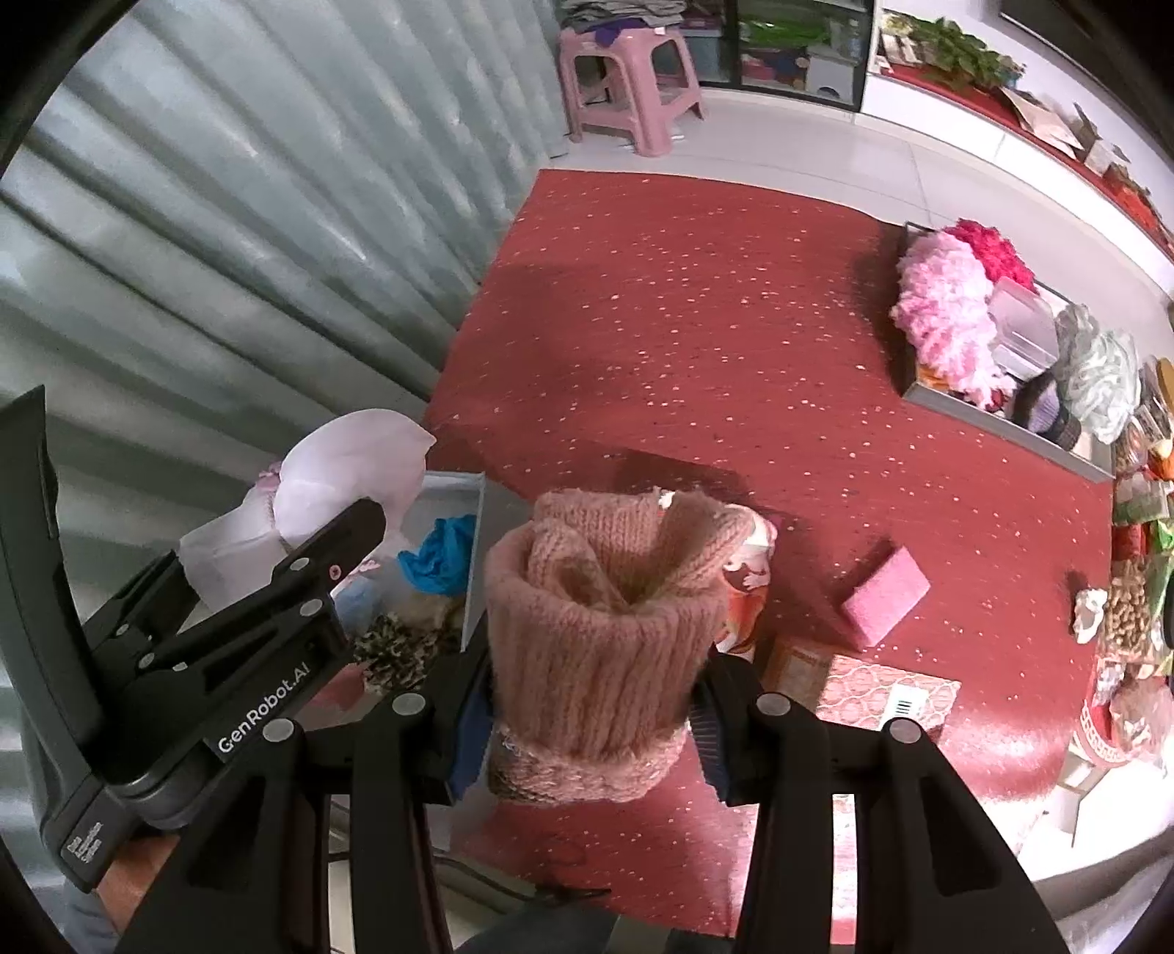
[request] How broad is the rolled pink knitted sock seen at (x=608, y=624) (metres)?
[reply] 0.045 m
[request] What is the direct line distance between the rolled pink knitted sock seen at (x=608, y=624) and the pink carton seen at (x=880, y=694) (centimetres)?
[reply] 16.9 cm
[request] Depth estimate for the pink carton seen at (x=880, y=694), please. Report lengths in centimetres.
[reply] 16.3 cm
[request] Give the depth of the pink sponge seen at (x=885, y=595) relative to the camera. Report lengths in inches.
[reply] 11.1 in
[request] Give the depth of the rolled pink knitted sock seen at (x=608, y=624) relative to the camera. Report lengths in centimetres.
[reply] 7.9 cm
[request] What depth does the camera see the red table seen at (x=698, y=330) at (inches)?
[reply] 14.9 in
